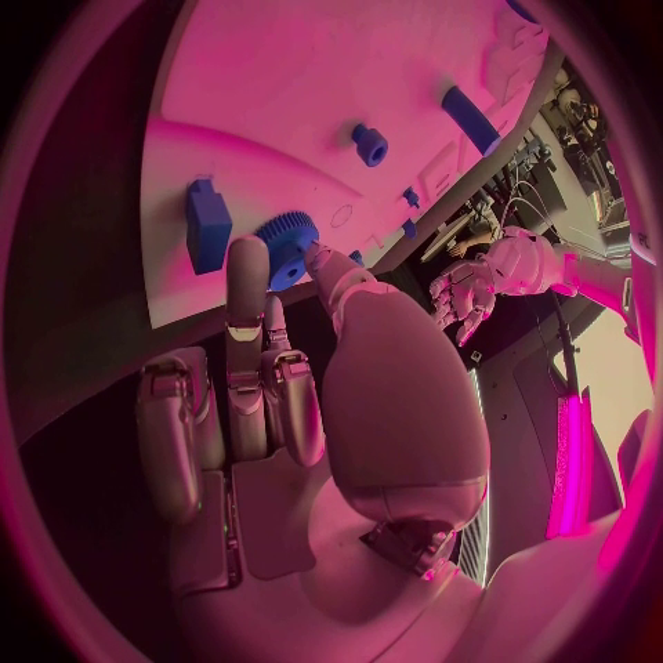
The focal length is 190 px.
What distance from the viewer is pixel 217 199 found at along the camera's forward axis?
0.058m

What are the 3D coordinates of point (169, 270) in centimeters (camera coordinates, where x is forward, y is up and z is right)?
(8.0, 2.7, -8.8)

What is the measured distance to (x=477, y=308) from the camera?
26.8 cm

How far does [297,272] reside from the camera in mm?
139

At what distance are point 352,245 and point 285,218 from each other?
0.136 meters

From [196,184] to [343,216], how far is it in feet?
0.414

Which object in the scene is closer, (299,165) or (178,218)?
(178,218)

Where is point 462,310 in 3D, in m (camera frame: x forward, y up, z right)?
(0.278, 0.029, 0.241)

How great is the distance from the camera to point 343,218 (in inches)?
6.32

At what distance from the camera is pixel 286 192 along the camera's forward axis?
0.097m

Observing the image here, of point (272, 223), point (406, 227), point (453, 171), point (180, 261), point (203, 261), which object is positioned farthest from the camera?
point (406, 227)

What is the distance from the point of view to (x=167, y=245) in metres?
0.069

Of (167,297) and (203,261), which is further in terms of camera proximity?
(167,297)

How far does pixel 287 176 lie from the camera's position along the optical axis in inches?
3.44

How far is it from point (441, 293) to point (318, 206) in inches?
10.49

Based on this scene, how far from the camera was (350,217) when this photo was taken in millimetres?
166

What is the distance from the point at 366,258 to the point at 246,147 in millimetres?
283

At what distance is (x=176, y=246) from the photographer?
7.3 cm

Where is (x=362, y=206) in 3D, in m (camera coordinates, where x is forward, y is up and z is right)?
(0.162, 0.096, 0.035)

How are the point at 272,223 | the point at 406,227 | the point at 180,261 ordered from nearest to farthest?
the point at 180,261 → the point at 272,223 → the point at 406,227

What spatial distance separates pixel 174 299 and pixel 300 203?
99mm

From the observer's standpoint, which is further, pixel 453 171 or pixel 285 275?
pixel 453 171
